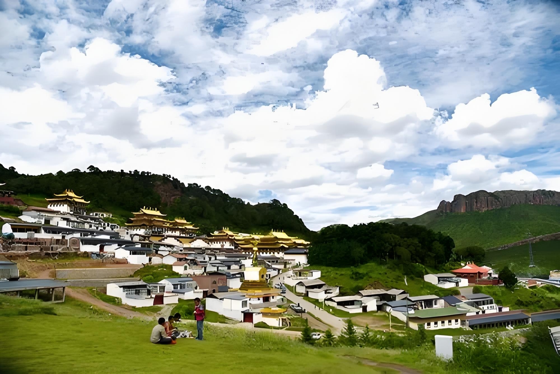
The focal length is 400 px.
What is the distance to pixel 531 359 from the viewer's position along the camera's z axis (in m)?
13.2

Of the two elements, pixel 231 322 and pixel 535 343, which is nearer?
pixel 535 343

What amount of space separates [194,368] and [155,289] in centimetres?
2761

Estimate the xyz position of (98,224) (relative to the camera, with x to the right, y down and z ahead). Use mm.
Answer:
(-28246, 5920, 62188)

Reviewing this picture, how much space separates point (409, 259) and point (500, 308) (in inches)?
626

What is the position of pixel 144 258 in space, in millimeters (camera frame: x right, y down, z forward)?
(-15562, 8192, 45812)

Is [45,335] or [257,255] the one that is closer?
[45,335]

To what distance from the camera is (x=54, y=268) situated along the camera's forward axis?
1356 inches

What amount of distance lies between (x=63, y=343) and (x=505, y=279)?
5245cm

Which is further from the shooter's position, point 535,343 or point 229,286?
point 229,286

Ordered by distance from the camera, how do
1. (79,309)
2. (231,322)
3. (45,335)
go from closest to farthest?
(45,335), (79,309), (231,322)

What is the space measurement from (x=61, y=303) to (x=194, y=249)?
40635mm

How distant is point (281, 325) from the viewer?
2920cm

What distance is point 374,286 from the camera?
46.7m

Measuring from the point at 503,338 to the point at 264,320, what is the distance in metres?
15.7

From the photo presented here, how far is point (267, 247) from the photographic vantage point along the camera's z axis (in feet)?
226

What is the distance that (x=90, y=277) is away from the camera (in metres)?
36.0

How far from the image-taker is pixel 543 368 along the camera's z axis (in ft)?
41.1

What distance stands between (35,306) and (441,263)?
62021mm

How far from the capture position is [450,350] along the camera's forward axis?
12.5 m

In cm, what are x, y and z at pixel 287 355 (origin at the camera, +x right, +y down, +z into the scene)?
(22, 482, 1143)

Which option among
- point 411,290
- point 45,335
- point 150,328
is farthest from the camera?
point 411,290

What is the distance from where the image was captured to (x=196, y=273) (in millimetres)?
43500
